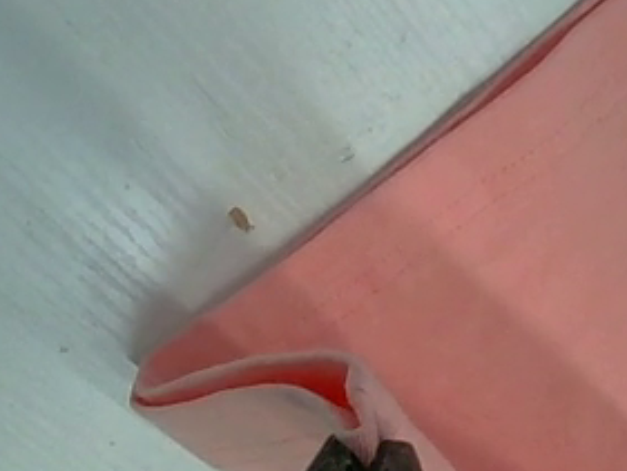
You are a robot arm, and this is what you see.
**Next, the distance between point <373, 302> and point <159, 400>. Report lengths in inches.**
2.4 in or so.

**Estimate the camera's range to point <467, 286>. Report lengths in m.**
Close to 0.233 m.

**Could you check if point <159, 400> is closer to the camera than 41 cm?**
yes

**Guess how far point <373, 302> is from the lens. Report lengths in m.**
Roughly 0.231 m from the viewpoint.

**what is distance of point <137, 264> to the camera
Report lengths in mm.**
It's about 218 mm away.

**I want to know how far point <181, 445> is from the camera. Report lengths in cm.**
24.0 cm, roughly.

